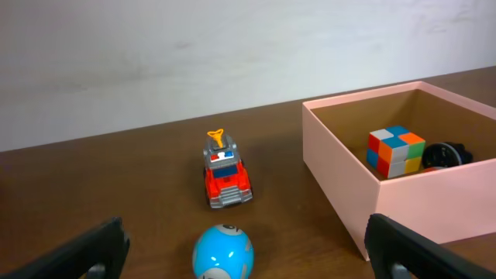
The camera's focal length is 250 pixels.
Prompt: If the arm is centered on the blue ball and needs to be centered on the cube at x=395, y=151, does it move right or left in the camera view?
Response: right

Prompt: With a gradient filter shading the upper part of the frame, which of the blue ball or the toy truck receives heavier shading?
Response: the toy truck

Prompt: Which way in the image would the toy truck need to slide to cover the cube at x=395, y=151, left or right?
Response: right

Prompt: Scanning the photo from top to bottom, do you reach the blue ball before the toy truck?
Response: no

